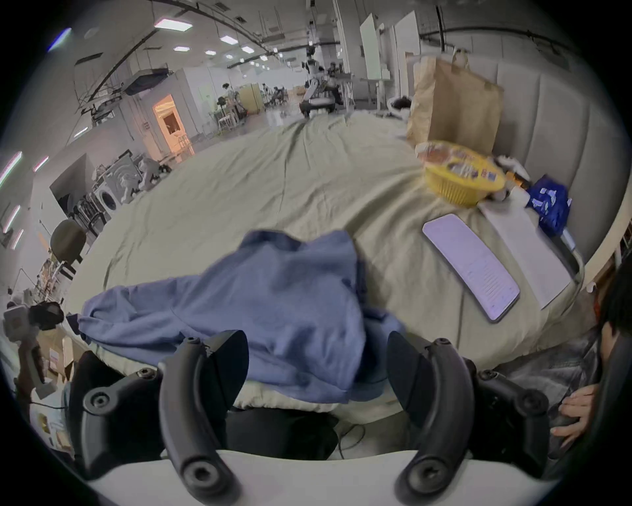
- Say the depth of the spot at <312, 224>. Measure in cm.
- 27.4 cm
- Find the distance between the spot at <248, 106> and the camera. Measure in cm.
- 495.3 cm
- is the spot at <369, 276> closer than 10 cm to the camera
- nope
